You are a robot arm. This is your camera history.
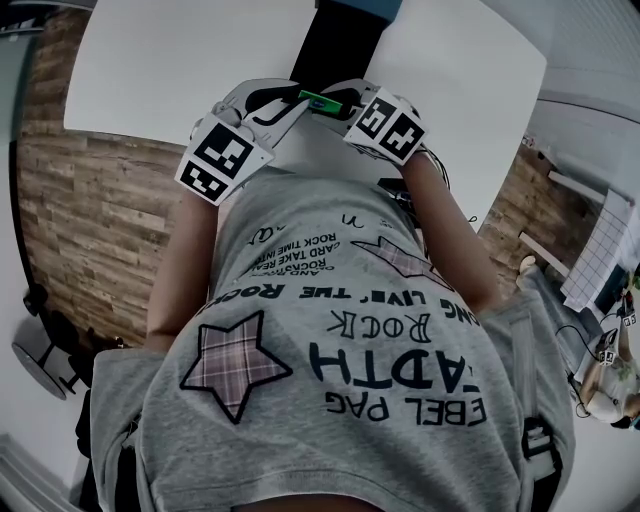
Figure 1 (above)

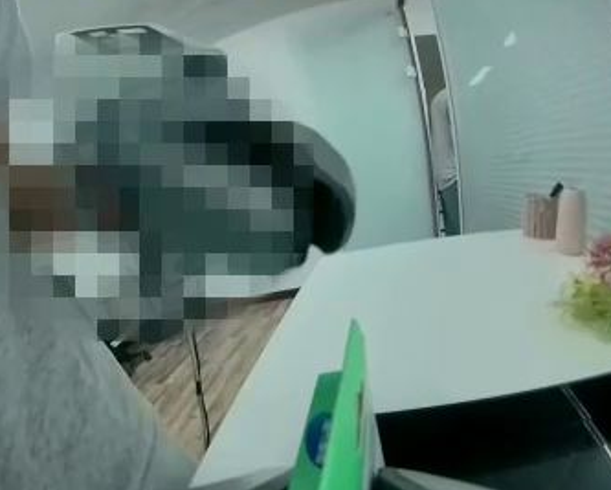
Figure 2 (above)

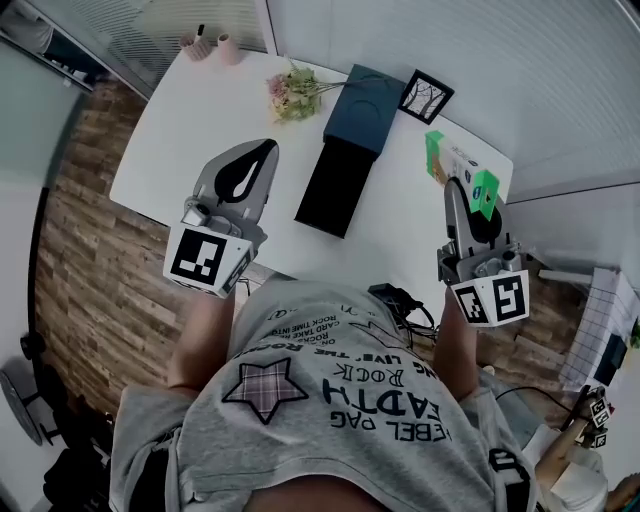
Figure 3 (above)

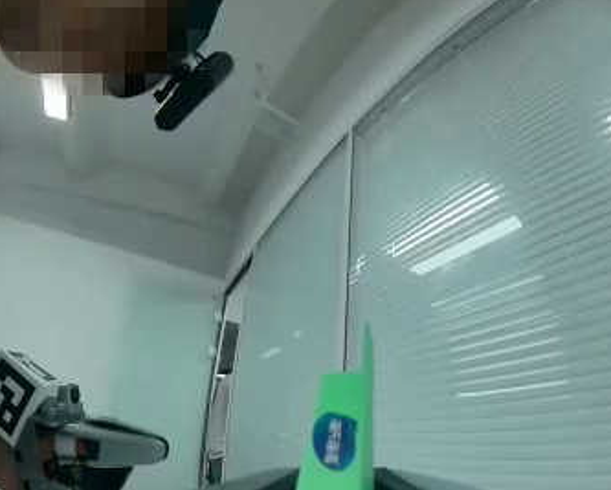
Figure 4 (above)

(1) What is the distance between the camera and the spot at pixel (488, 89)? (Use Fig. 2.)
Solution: About 84.6 cm from the camera.
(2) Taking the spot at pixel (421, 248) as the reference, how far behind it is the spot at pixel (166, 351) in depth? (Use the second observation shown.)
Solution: It's 157.2 cm deeper.
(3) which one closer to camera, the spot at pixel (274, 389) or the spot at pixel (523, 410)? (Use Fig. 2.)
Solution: Going with the spot at pixel (523, 410).
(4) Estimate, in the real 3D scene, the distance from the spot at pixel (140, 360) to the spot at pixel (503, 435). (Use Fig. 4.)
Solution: ~259.3 cm
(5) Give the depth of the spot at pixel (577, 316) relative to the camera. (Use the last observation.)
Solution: It's about 27.7 cm away.
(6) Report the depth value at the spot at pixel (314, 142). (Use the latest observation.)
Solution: Depth: 177.7 cm.
